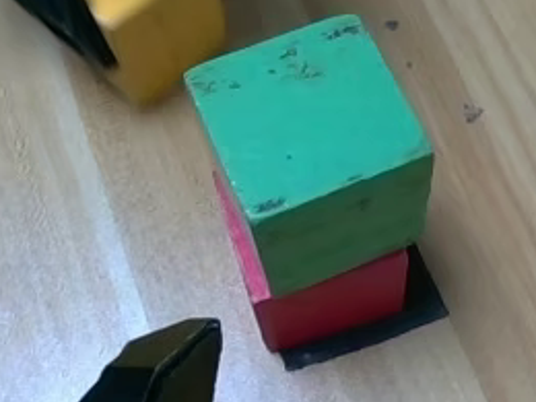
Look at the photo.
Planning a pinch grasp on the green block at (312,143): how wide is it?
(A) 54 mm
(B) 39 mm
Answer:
(B) 39 mm
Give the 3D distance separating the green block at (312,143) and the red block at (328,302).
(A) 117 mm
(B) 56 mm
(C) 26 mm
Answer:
(B) 56 mm
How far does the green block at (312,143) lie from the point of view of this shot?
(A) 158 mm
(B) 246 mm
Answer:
(A) 158 mm
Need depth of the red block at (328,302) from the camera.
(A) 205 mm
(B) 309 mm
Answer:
(A) 205 mm
